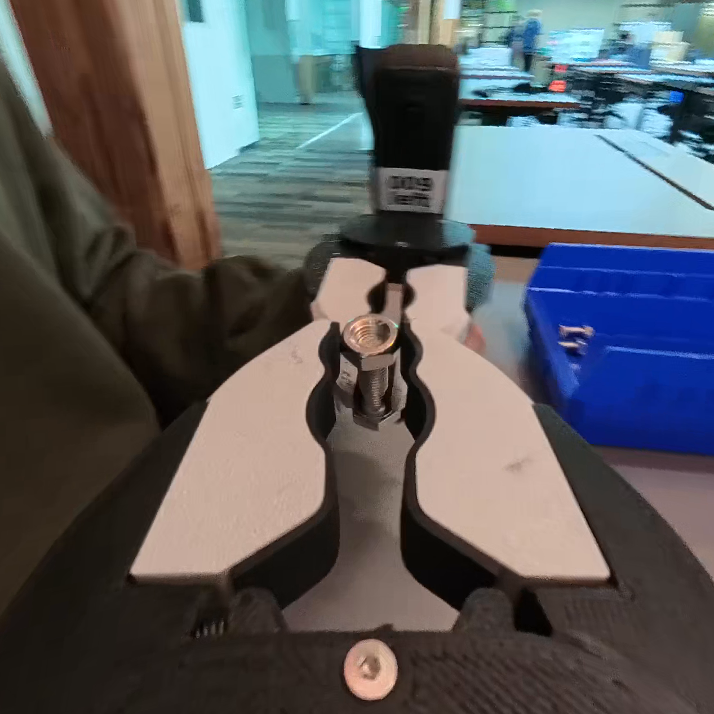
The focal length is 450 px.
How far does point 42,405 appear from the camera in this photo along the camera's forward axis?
0.248 m

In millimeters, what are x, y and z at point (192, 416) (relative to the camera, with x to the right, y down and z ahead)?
(-33, 12, 92)

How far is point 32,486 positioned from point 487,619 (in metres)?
0.258

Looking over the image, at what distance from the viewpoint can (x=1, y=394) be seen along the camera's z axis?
9.11 inches

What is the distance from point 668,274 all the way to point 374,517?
40.2cm

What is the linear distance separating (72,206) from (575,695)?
1.236ft

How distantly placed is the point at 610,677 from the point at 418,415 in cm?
5.6

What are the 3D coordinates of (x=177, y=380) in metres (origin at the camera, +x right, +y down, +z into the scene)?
(-0.133, 0.017, 0.345)

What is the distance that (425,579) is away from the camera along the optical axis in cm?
7.6

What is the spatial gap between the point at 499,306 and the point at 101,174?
648 millimetres

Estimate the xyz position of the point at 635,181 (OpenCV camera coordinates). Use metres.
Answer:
(0.596, -0.375, 0.942)

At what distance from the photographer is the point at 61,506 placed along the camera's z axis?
24.6 centimetres

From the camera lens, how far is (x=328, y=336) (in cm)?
11.7

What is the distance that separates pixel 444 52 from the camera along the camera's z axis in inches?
7.93

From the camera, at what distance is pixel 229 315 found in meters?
0.333

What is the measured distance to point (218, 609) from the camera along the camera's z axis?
64mm

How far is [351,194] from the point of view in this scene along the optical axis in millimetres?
3757
